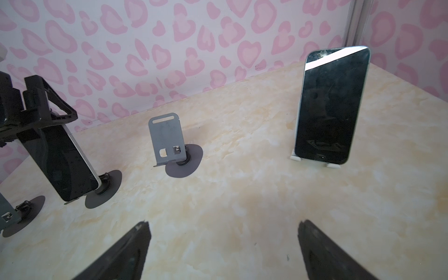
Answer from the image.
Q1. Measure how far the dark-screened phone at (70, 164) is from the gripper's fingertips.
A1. ~32.5 centimetres

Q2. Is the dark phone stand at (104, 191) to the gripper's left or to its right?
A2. left

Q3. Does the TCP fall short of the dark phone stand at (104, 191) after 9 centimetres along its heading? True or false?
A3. true

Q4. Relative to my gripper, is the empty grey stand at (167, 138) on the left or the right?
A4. left

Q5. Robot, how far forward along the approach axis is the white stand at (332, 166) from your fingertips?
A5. ~12.8 centimetres

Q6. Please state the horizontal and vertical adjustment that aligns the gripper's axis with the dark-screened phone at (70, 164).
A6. left by 26.7 centimetres; down by 7.3 centimetres

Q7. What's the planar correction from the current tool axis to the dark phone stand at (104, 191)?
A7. left by 25.3 centimetres; down by 15.7 centimetres

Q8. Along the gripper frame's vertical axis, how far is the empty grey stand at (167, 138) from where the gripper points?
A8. down by 3.6 centimetres

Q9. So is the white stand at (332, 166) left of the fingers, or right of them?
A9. right

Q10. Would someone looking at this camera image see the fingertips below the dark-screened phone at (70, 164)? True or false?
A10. true

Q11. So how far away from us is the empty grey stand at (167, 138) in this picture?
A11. ~28.2 centimetres

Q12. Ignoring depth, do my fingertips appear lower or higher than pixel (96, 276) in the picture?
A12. higher

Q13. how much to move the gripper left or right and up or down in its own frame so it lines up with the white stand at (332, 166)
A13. right by 16.5 centimetres; down by 4.9 centimetres

